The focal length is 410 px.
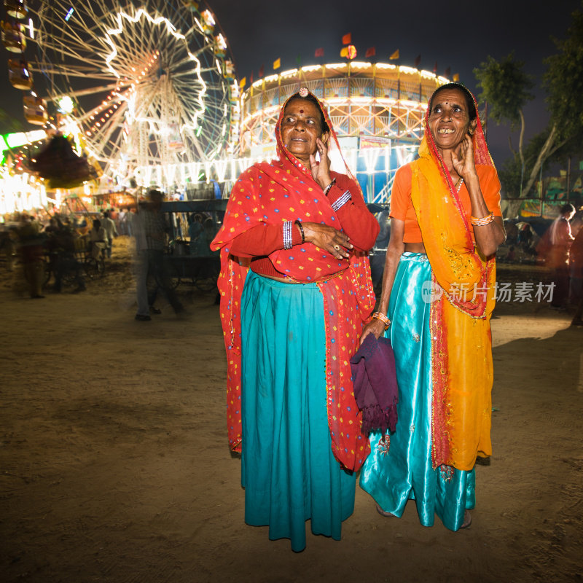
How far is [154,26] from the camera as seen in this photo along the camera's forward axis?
721 inches

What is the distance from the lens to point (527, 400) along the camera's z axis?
11.5ft

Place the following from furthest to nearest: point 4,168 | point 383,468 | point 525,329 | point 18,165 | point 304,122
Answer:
point 4,168, point 18,165, point 525,329, point 383,468, point 304,122

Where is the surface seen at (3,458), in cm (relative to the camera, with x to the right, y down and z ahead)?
(-184, 107, 259)

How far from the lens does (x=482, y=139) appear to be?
1.82 m

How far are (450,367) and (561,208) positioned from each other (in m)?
6.50

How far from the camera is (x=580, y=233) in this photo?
20.3 ft

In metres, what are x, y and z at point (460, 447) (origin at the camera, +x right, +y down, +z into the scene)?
(0.77, 0.71, 1.85)

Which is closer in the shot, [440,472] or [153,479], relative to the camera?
[440,472]

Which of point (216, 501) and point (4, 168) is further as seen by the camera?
point (4, 168)

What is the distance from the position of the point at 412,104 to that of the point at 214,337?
33396 millimetres

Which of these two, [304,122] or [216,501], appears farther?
[216,501]

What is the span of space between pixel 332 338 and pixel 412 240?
0.61 meters

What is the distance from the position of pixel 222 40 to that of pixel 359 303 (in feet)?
73.7

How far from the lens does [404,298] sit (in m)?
1.91

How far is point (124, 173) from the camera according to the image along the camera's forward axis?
89.3ft

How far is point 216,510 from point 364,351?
120 centimetres

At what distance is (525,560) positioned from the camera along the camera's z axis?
180 centimetres

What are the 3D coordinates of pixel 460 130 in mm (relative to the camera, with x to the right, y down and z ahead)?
(735, -700, 1770)

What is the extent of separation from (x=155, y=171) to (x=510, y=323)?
96.5ft

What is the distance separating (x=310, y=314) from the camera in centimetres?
170

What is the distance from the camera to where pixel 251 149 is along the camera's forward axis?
98.4 feet

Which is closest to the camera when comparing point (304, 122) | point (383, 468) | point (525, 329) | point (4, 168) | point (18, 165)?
point (304, 122)
